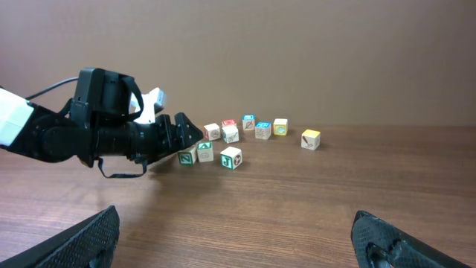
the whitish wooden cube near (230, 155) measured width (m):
0.040
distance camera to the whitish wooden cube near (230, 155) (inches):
17.9
